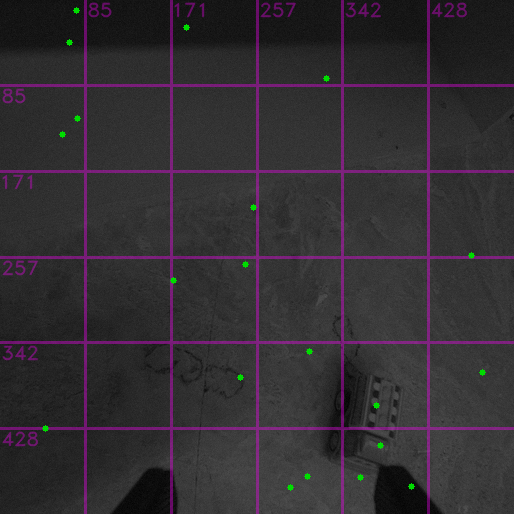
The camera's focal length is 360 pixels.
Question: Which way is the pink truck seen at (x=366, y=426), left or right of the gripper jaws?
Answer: right

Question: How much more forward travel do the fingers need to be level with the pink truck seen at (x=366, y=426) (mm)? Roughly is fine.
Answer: 78

